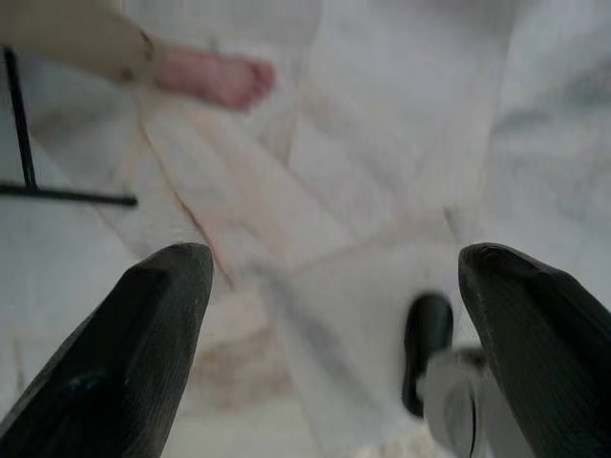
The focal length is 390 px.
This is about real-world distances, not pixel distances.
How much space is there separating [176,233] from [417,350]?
44.1 cm

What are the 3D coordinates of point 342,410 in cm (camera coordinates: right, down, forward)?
(4.9, 28.7, 59.3)

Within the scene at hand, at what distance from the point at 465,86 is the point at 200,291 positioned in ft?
2.12

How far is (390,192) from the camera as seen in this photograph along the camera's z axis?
616mm

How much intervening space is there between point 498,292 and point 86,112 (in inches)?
36.67

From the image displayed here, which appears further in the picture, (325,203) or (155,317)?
(325,203)

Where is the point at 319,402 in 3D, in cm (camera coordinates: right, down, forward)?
(1.3, 27.6, 59.8)

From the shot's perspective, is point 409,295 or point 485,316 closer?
point 485,316

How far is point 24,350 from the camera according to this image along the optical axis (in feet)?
2.33

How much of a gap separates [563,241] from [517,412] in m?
0.61

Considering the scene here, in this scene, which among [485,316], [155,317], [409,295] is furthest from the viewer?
[409,295]

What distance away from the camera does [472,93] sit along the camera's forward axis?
2.024 feet

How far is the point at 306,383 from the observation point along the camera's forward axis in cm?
60.3

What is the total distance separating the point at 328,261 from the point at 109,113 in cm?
56.4

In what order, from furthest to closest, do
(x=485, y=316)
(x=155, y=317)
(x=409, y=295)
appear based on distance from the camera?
1. (x=409, y=295)
2. (x=485, y=316)
3. (x=155, y=317)

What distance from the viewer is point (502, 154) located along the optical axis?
601 millimetres

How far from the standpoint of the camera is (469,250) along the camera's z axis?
0.316 feet

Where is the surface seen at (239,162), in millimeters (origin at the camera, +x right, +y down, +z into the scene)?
(-124, -115, 655)

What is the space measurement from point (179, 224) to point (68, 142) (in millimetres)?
368

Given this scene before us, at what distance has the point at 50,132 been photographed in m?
0.82

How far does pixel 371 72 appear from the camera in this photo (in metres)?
0.64

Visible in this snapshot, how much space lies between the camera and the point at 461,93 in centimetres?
61.9

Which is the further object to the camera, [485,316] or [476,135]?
[476,135]
